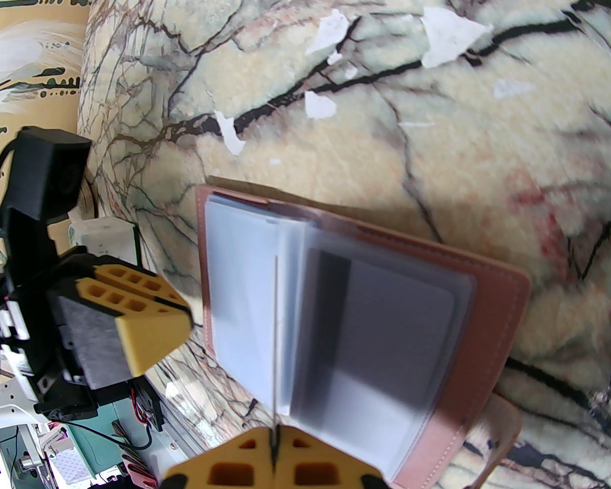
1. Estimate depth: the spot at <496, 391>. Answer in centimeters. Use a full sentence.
The estimated depth of the spot at <496, 391> from the camera is 8.5 centimetres.
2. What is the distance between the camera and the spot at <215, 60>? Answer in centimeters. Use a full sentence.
The depth at the spot at <215, 60> is 15.5 centimetres.
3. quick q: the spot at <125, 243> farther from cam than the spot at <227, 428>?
Yep.
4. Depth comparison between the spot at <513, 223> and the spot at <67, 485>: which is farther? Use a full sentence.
Depth comparison of the spot at <513, 223> and the spot at <67, 485>: the farther is the spot at <67, 485>.
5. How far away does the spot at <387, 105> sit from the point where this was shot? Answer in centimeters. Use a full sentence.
The spot at <387, 105> has a depth from the camera of 9.8 centimetres.
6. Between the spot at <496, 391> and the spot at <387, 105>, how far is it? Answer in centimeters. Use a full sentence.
The Euclidean distance from the spot at <387, 105> to the spot at <496, 391> measures 9.7 centimetres.
